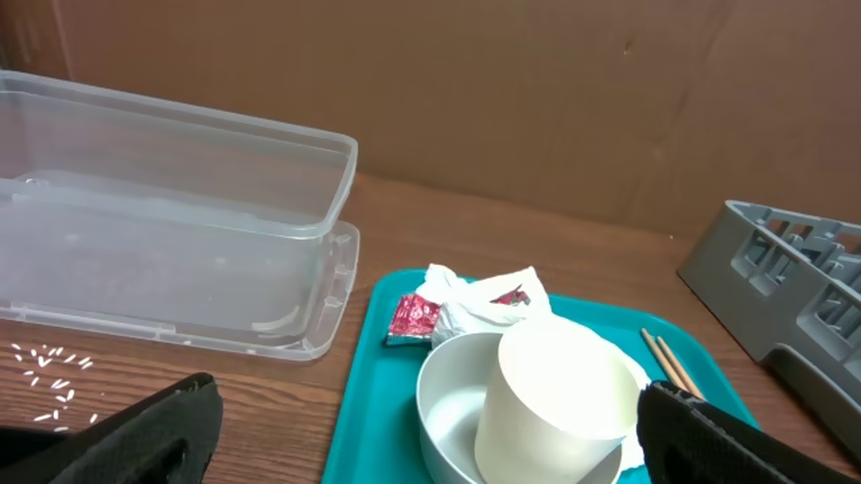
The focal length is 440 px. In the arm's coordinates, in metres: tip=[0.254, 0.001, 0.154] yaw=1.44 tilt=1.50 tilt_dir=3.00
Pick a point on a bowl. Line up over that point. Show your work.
Bowl: at (458, 417)
Where the gripper would land: below the picture
Gap right in the picture ≈ 0.053 m
Gap up in the picture ≈ 0.124 m
Picture right, in the arm's axes = (cos(yaw), sin(yaw)) = (cos(1.44), sin(1.44)) = (0.130, 0.991)
Picture up, in the arm's axes = (-sin(yaw), cos(yaw)) = (-0.991, 0.130)
Move = gap right * picture right + gap up * picture up = 0.053 * (0.130, 0.991) + 0.124 * (-0.991, 0.130) = (-0.116, 0.069) m
Goal = tip + move = (0.254, 0.001) + (-0.116, 0.069) = (0.138, 0.070) m
Length of the move = sqrt((-0.116)^2 + 0.069^2) = 0.135 m
Lined up already (within 0.02 m)? 0.135 >= 0.02, so no
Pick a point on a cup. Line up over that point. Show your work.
Cup: at (558, 402)
Where the gripper would land: below the picture
Gap right in the picture ≈ 0.077 m
Gap up in the picture ≈ 0.073 m
Picture right, in the arm's axes = (cos(yaw), sin(yaw)) = (cos(1.44), sin(1.44)) = (0.130, 0.991)
Picture up, in the arm's axes = (-sin(yaw), cos(yaw)) = (-0.991, 0.130)
Move = gap right * picture right + gap up * picture up = 0.077 * (0.130, 0.991) + 0.073 * (-0.991, 0.130) = (-0.062, 0.086) m
Goal = tip + move = (0.254, 0.001) + (-0.062, 0.086) = (0.192, 0.087) m
Length of the move = sqrt((-0.062)^2 + 0.086^2) = 0.106 m
Lined up already (within 0.02 m)? 0.106 >= 0.02, so no
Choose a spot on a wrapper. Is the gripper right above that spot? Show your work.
Wrapper: at (413, 316)
Where the gripper would land: below the picture
Gap right in the picture ≈ 0.016 m
Gap up in the picture ≈ 0.192 m
Picture right, in the arm's axes = (cos(yaw), sin(yaw)) = (cos(1.44), sin(1.44)) = (0.130, 0.991)
Picture up, in the arm's axes = (-sin(yaw), cos(yaw)) = (-0.991, 0.130)
Move = gap right * picture right + gap up * picture up = 0.016 * (0.130, 0.991) + 0.192 * (-0.991, 0.130) = (-0.188, 0.041) m
Goal = tip + move = (0.254, 0.001) + (-0.188, 0.041) = (0.066, 0.042) m
Length of the move = sqrt((-0.188)^2 + 0.041^2) = 0.192 m
Lined up (within 0.02 m)? 0.192 >= 0.02, so no
